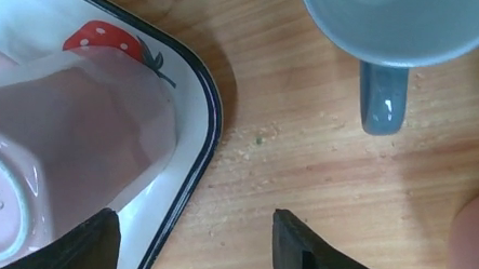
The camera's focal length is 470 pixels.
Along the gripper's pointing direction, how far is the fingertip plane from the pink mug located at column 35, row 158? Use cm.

About 1.8 cm.

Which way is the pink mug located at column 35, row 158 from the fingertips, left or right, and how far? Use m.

Left: 0.053 m.

